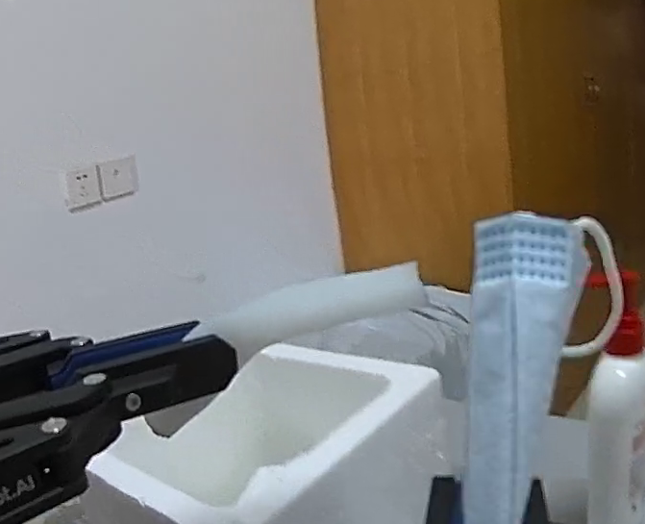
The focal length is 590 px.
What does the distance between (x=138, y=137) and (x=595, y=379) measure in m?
1.215

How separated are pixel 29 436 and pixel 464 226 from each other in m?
1.497

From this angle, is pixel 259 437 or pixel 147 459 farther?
pixel 259 437

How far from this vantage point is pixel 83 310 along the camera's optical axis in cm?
124.0

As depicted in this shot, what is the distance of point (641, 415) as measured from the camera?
12.94 inches

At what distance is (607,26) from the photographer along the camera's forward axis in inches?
78.98

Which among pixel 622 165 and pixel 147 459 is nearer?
pixel 147 459

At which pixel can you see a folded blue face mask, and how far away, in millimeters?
[513, 381], 96 millimeters

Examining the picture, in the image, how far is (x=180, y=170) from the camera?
141.6 cm

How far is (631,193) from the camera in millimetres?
2355

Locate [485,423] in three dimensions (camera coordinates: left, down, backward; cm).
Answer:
(-2.8, 2.8, -9.7)

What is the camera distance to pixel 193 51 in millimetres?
1409

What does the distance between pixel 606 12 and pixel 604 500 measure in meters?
2.205

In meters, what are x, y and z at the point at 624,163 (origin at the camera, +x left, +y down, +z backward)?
(-1.254, -0.452, -2.254)

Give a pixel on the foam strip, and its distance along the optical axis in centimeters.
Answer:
[331, 299], 19.2 centimeters

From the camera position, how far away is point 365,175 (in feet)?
5.684

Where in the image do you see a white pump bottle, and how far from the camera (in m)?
(621, 429), 0.327 m

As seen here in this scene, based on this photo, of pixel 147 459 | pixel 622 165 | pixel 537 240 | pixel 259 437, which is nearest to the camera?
pixel 537 240

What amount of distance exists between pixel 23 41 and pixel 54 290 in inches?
20.92

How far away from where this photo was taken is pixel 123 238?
131.2cm

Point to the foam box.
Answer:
(292, 458)
